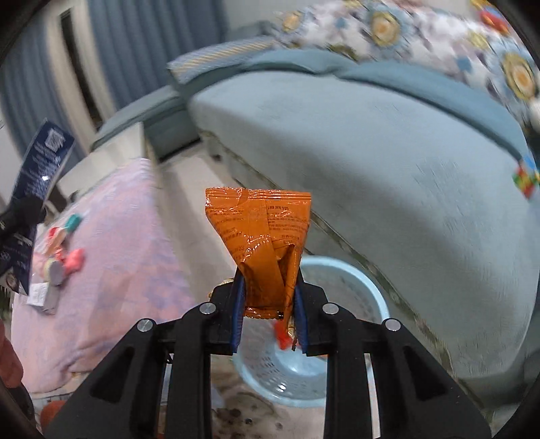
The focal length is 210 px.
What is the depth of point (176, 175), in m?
1.18
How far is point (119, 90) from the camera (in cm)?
144.0
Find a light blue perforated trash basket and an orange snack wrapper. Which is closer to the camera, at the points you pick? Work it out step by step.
Light blue perforated trash basket: at (368, 286), depth: about 32.3 cm
Orange snack wrapper: at (261, 236), depth: about 10.0 cm
Compare the depths: 10.0 < 32.3
Closer to the camera: orange snack wrapper
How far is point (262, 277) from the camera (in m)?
0.10
